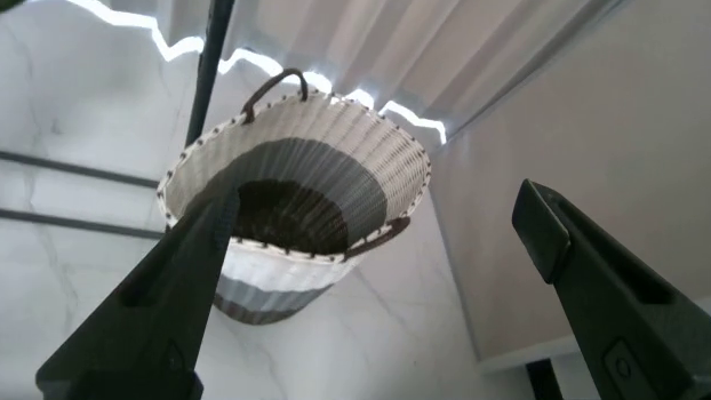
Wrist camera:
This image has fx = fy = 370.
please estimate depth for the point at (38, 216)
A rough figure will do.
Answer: 79 cm.
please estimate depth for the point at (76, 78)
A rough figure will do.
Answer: 100 cm.
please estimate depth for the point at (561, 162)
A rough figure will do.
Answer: 109 cm.
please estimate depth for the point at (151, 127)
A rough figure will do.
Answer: 103 cm.
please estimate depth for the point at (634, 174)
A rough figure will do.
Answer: 93 cm.
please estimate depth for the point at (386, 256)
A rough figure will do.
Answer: 121 cm.
